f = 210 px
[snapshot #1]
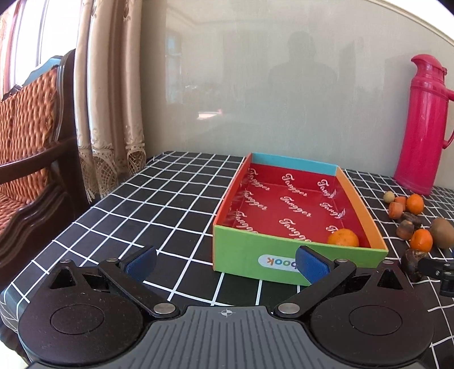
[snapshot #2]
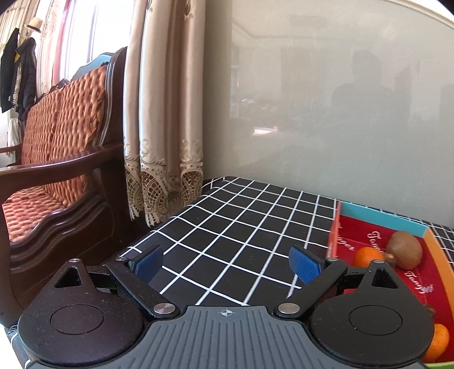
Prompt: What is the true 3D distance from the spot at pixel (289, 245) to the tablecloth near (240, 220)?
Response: I get 0.090 meters.

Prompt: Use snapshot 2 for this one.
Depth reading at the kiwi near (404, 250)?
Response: Roughly 0.204 meters.

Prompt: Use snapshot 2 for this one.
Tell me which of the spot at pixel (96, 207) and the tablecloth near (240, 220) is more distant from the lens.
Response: The spot at pixel (96, 207) is more distant.

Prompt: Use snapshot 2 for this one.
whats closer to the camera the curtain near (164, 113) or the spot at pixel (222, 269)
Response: That's the spot at pixel (222, 269).

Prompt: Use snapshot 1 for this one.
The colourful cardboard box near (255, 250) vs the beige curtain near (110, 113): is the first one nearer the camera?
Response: Yes.

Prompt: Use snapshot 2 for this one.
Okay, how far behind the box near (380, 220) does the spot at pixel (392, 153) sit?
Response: by 0.118 meters

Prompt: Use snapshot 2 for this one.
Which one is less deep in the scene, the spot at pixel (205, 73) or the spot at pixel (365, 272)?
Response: That's the spot at pixel (365, 272).

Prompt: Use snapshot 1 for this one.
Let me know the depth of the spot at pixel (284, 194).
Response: 0.366 meters.

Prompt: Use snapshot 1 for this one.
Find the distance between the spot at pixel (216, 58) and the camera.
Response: Looks like 0.500 meters.

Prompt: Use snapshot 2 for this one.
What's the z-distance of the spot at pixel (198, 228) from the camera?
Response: About 0.312 meters.

